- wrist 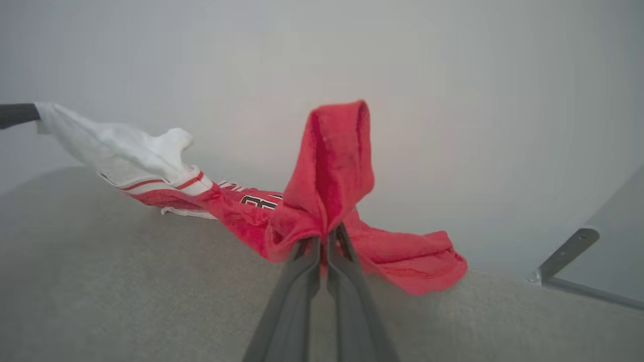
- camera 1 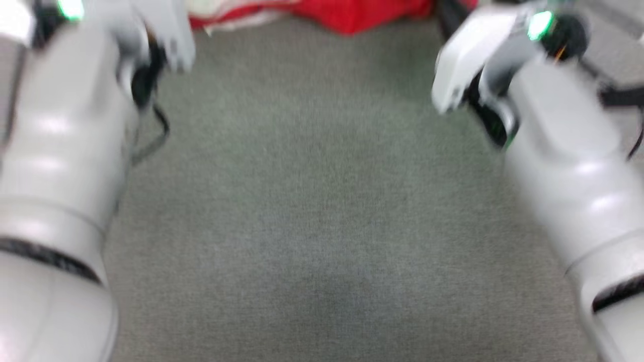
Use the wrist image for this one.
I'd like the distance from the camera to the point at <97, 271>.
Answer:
Roughly 248 millimetres from the viewpoint.
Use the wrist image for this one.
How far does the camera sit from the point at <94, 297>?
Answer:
I'd say 225 millimetres.
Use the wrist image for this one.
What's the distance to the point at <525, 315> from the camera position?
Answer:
It's 214 millimetres away.
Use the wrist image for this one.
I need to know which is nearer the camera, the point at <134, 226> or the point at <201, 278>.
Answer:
It's the point at <201, 278>.
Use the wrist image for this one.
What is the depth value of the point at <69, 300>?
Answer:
The camera is 223 millimetres from the point at <69, 300>.
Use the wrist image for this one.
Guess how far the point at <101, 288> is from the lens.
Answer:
Around 233 millimetres.
